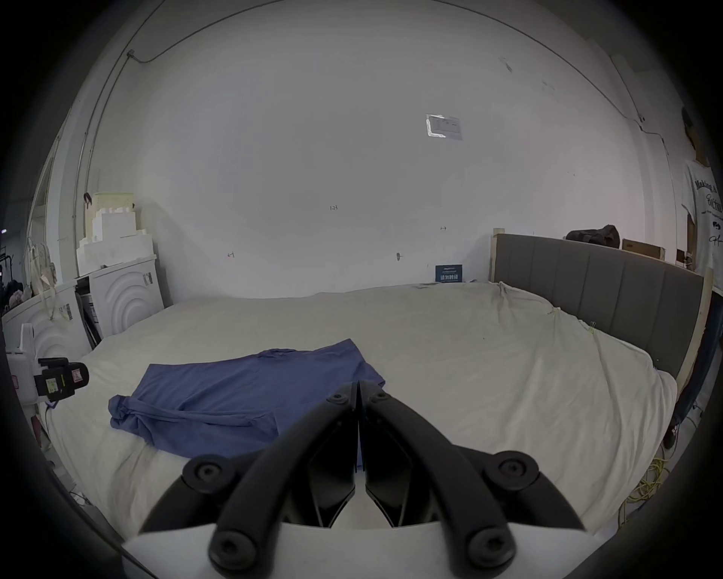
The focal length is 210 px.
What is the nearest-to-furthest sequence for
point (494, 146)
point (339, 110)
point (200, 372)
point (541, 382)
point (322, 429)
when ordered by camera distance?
point (322, 429), point (541, 382), point (200, 372), point (339, 110), point (494, 146)

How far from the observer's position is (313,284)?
46.13 inches

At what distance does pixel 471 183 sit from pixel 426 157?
30.9cm

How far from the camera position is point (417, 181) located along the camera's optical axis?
3.449 feet

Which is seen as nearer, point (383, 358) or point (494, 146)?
point (383, 358)

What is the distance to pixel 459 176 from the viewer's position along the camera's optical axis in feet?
3.429

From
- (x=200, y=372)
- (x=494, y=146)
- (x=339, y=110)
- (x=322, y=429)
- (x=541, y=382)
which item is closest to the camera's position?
(x=322, y=429)

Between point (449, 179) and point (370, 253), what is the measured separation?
0.633 meters

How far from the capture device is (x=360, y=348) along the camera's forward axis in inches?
22.46

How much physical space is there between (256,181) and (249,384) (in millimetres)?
1069

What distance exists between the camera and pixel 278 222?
1079 millimetres

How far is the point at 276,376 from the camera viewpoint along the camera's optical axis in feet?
1.458

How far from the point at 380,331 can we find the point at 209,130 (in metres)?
1.556

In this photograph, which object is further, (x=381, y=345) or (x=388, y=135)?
(x=388, y=135)

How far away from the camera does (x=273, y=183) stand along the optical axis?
40.20 inches

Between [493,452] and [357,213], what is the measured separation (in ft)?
3.628

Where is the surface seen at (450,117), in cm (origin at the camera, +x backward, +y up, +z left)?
(-93.9, 103.8, -53.1)

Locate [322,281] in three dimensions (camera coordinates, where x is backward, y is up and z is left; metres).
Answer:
(-1.170, 0.045, 0.215)

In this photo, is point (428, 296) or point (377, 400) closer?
point (377, 400)

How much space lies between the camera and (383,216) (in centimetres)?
109.7

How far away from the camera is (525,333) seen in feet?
1.738

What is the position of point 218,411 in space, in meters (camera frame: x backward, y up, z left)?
(-0.319, -0.243, 0.285)

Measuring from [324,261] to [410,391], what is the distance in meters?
0.881
